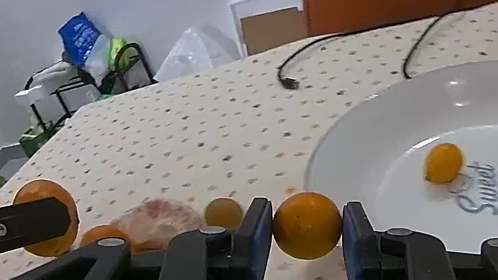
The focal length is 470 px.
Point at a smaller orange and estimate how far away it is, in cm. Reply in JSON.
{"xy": [307, 225], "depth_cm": 12.4}
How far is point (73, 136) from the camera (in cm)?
55.4
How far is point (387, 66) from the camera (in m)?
0.462
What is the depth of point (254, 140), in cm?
41.0
